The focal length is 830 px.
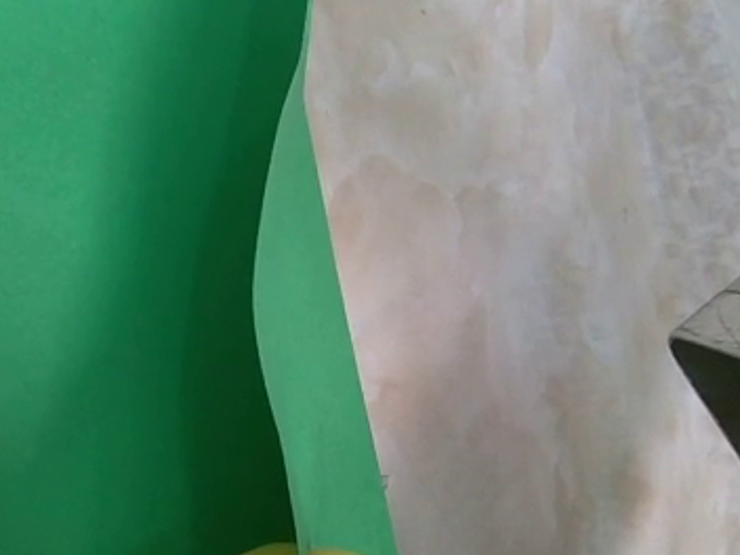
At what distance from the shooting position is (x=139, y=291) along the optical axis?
0.092 metres

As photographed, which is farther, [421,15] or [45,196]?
[421,15]

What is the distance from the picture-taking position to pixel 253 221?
0.109 metres

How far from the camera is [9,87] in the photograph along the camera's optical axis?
8.1 centimetres

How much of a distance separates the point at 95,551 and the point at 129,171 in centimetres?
4.2

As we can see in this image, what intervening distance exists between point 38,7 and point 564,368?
14.2cm

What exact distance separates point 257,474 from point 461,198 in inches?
3.12

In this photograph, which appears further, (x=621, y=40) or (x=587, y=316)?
(x=621, y=40)

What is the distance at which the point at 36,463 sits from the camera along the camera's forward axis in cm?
7.9

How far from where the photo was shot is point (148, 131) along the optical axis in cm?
9.5

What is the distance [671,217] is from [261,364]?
0.212 metres

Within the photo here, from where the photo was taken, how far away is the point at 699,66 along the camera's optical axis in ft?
1.144

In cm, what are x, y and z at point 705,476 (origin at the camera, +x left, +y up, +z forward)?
(-10.7, -6.4, 27.3)

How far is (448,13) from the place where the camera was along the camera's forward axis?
170mm

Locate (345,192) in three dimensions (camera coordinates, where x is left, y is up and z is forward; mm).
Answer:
(4, 13, 131)

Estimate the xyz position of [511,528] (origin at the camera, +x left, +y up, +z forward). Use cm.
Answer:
(-2.7, -4.8, 16.1)

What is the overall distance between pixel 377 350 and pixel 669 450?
149 millimetres

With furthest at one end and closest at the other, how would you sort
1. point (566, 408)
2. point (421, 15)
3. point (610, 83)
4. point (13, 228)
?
point (610, 83) > point (566, 408) > point (421, 15) > point (13, 228)

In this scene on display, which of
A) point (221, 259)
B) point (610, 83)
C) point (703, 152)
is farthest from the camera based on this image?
point (703, 152)

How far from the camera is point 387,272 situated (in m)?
0.138

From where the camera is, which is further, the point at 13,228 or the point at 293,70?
the point at 293,70

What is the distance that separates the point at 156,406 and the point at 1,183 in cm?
3.0

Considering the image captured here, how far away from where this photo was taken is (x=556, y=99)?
21.2cm
